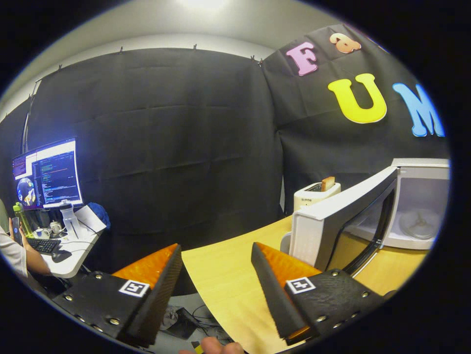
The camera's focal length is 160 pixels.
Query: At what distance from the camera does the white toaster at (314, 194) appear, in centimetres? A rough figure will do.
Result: Roughly 46 centimetres.
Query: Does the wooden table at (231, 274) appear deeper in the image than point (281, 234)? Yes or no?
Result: No.
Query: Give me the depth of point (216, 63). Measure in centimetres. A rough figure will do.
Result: Roughly 86 centimetres.
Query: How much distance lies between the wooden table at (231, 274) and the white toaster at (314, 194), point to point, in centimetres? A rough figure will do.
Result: Roughly 35 centimetres.
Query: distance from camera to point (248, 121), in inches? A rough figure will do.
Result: Roughly 38 inches.
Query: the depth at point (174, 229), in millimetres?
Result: Roughly 788 millimetres.
